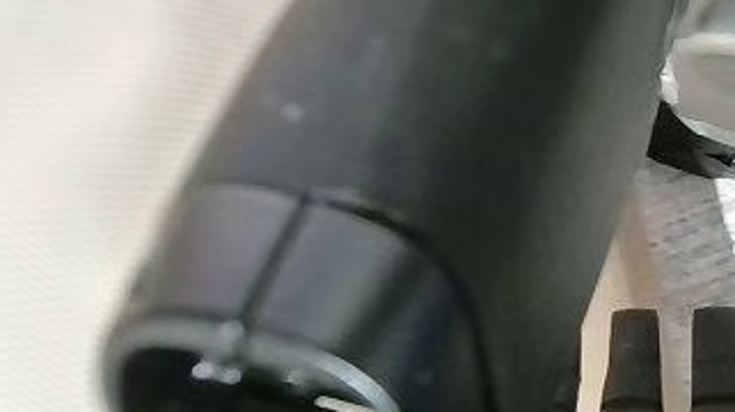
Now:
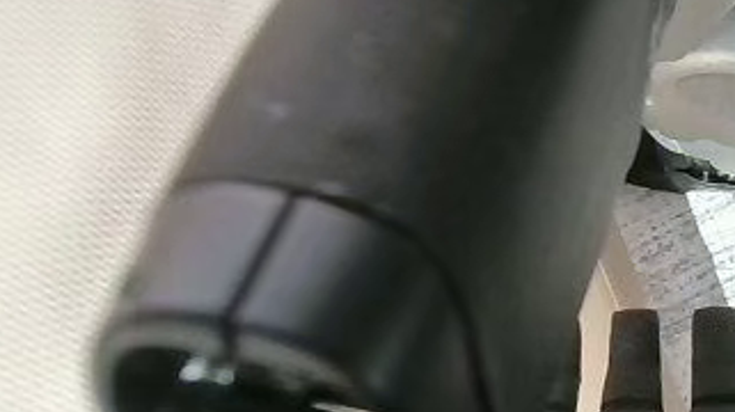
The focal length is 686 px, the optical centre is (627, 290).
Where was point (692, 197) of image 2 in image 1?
[721, 185]
